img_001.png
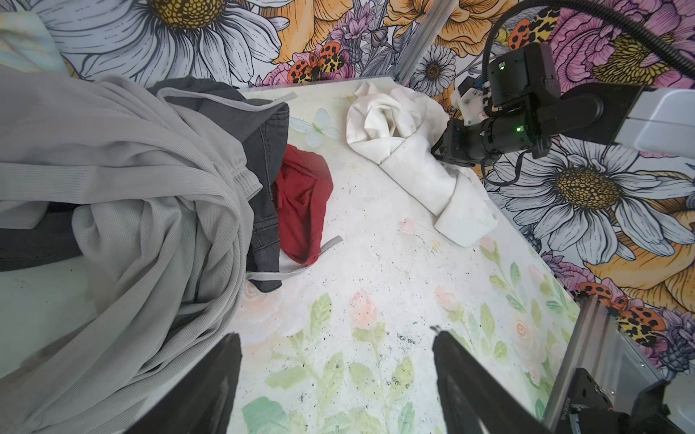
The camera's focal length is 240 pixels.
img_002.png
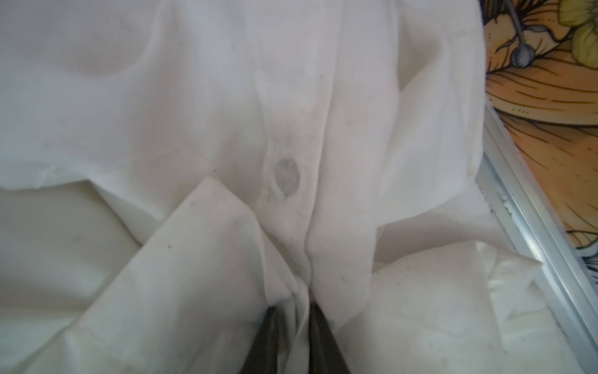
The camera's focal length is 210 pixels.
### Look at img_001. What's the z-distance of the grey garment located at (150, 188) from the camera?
7.0 inches

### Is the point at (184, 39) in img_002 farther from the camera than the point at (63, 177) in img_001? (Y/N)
N

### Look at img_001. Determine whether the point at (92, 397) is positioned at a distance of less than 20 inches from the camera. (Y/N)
Y

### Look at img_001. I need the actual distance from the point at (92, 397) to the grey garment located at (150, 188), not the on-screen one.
5.6 inches

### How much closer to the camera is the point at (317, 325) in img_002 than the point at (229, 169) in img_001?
8.1 inches

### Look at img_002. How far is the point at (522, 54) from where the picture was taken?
6.3 inches

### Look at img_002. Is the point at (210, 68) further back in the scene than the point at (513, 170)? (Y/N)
N

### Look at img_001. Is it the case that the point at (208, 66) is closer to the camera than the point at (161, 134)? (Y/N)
N

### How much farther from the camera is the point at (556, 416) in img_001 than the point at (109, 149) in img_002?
12.3 inches

